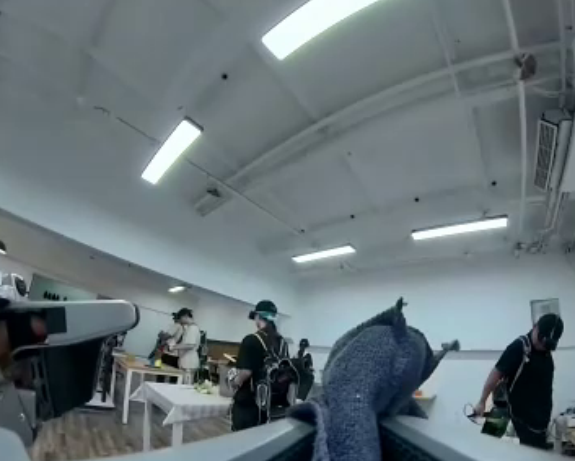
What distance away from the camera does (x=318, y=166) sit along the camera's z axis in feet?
10.881

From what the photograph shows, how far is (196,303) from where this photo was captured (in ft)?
21.953

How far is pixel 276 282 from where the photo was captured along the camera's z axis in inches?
220.56

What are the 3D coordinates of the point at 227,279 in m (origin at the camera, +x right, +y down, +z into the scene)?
(-1.189, 0.912, 4.795)

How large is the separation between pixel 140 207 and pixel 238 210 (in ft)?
5.318

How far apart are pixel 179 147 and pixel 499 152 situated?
3370mm

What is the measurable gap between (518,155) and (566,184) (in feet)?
2.290

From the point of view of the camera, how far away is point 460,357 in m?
2.997

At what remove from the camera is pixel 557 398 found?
1563 millimetres

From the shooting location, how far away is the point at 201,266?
4.485 meters

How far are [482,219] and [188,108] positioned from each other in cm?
375.0

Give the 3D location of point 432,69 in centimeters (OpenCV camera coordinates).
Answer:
(120.7, -157.0, 190.7)

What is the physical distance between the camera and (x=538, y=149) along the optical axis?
1514 millimetres

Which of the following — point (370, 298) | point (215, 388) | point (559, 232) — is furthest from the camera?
point (370, 298)

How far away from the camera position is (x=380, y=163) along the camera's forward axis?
2966 millimetres

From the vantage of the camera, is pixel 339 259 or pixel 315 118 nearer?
pixel 315 118

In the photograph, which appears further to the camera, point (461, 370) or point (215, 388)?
point (461, 370)

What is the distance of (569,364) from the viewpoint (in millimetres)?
1673

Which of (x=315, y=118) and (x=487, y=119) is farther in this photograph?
(x=315, y=118)

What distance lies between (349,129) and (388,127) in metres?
0.441

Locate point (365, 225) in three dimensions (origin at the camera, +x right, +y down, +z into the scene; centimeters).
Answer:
(131.2, -11.5, 407.8)

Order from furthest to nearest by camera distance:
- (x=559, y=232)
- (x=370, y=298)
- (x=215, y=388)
1. (x=370, y=298)
2. (x=559, y=232)
3. (x=215, y=388)

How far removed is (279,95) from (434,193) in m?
2.299
